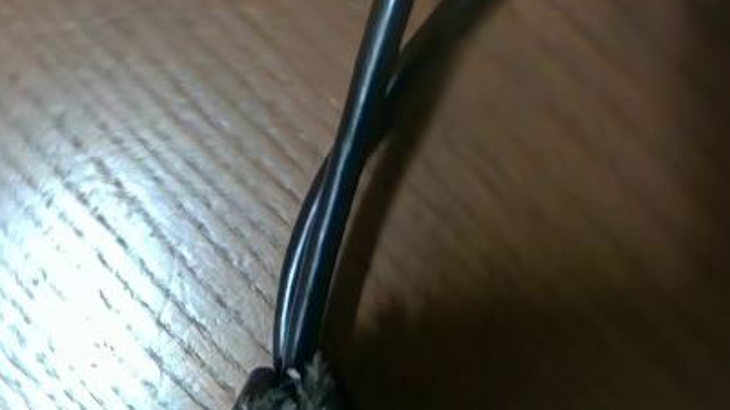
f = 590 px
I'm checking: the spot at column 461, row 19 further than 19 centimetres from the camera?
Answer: no
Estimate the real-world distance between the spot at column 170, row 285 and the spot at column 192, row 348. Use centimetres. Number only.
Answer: 1.2
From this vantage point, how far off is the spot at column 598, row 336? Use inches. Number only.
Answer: 3.8
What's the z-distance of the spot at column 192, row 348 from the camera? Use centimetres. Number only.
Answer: 9.7
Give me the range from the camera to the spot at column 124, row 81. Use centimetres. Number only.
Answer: 9.3
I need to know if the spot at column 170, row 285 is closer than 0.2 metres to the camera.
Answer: yes
